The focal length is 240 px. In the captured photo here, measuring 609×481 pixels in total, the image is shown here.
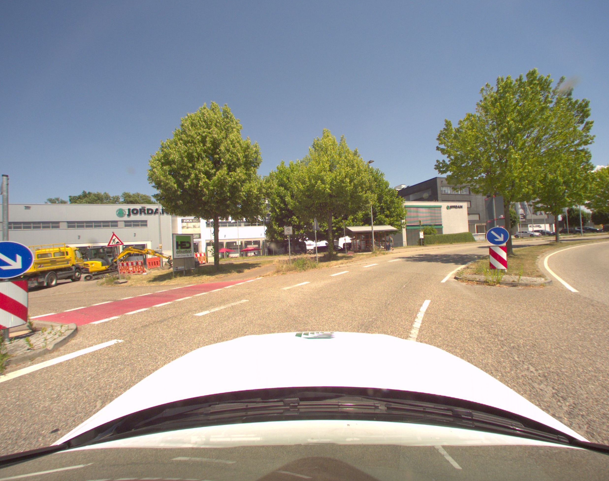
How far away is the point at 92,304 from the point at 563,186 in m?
34.3

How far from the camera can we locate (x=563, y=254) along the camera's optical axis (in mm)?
14843

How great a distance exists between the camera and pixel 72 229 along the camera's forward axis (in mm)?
39567

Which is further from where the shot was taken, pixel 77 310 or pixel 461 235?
pixel 461 235

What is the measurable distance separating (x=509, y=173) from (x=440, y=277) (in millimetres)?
6714

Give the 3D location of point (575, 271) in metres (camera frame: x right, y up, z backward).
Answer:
(10.55, -1.17, -8.93)

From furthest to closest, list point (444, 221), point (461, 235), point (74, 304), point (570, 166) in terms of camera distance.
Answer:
point (444, 221) > point (461, 235) > point (570, 166) > point (74, 304)

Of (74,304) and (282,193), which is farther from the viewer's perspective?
(282,193)

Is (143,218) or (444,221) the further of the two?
(143,218)

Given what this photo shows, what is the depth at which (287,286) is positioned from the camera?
27.8ft

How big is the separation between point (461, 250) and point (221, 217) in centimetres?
2155

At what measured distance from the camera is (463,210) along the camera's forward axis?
131 ft

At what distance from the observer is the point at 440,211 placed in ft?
126

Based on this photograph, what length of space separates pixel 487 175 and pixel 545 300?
10.1m

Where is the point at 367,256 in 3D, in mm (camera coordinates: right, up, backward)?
(4852, -1246, -18140)

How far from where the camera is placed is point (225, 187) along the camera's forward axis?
1280 centimetres

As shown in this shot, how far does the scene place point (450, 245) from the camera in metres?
29.3

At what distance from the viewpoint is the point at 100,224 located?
1604 inches

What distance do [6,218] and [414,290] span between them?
5693 centimetres

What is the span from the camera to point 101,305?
7.58 meters

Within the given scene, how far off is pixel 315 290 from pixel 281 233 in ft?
63.8

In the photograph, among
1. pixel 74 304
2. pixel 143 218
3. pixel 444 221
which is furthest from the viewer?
pixel 143 218

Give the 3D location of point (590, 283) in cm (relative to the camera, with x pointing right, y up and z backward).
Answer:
(841, -124, -672)
